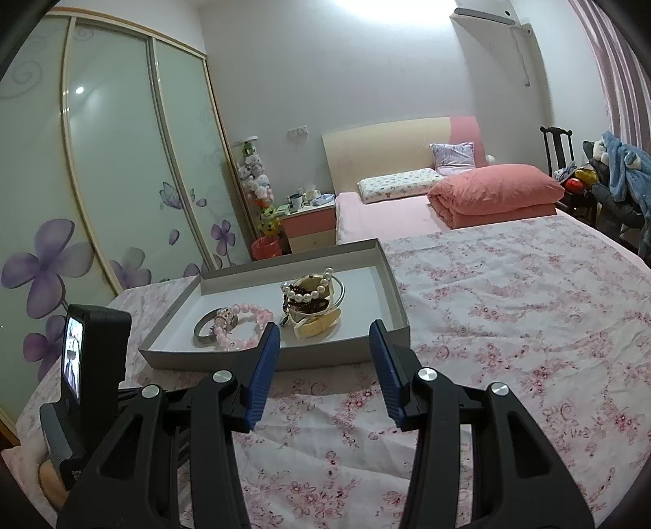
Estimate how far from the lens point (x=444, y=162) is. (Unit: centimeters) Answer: About 184.1 centimeters.
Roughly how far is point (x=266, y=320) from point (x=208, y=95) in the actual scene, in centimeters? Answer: They're about 242.4 centimeters apart.
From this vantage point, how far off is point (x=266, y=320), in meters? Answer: Around 0.296 meters.
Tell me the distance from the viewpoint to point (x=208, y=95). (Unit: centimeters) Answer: The depth is 176.2 centimeters.
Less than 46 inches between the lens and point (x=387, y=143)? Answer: no
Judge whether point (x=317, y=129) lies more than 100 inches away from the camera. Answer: no
